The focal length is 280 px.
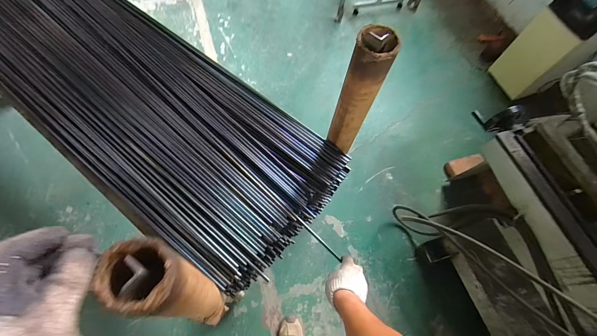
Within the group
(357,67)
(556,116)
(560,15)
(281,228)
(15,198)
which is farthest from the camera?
(560,15)

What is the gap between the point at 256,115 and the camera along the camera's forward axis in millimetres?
935

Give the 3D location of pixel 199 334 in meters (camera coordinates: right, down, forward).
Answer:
(-0.432, 0.722, 1.206)

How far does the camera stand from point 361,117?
73.8 cm

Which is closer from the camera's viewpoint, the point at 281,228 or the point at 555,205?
the point at 281,228

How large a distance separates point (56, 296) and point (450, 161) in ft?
6.051

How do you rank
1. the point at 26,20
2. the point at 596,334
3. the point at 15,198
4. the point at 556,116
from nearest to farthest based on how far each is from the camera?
the point at 596,334, the point at 26,20, the point at 556,116, the point at 15,198

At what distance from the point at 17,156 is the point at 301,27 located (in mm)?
1928

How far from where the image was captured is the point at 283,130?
915 mm

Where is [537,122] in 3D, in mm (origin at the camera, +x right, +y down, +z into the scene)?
(960, -182, 1116)

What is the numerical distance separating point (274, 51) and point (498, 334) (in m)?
2.013

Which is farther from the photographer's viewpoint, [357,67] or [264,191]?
[264,191]

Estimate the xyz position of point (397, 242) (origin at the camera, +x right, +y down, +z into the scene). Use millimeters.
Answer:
(516, 388, 1440)

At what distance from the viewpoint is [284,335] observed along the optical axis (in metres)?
1.179

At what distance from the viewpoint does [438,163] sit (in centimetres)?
167.7

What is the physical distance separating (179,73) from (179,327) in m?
1.061

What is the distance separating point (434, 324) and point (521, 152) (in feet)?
2.901

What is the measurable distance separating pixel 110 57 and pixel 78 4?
35.1cm

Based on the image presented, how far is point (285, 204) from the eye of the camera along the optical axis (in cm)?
81.0

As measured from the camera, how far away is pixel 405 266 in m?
1.391

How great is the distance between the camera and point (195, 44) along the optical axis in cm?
196.0

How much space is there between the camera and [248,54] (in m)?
1.945
